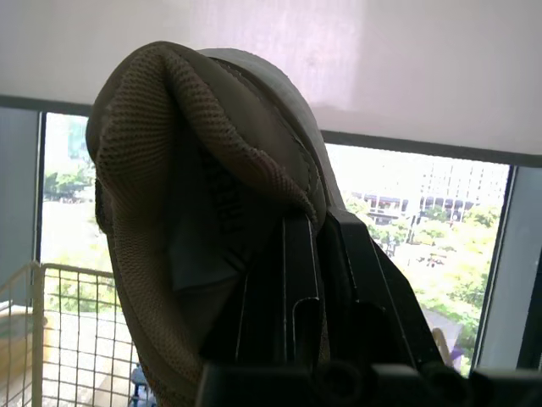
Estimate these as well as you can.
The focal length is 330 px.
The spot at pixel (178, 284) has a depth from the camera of 10.6 cm.
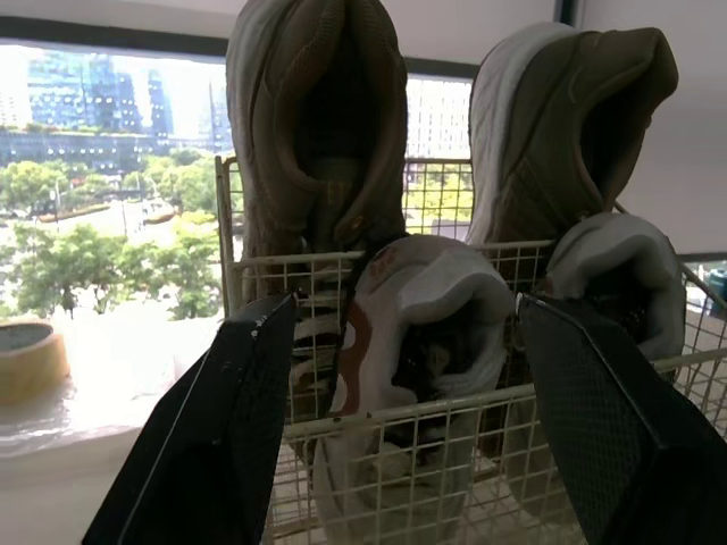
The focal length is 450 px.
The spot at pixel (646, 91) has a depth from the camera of 22.8 cm.
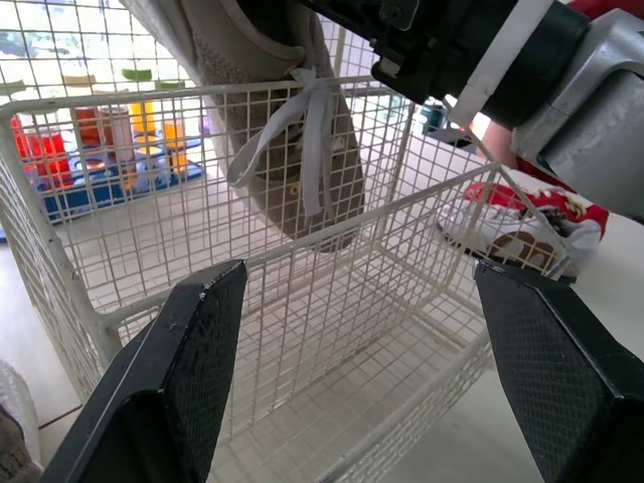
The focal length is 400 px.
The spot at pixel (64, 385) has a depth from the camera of 25.0 cm.
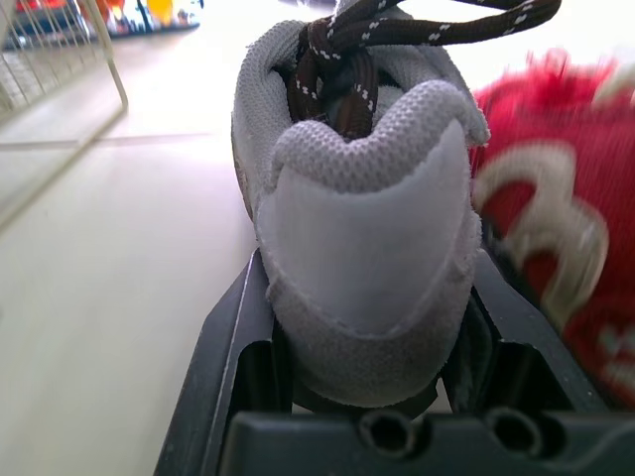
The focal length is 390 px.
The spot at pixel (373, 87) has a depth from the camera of 7.0 cm.
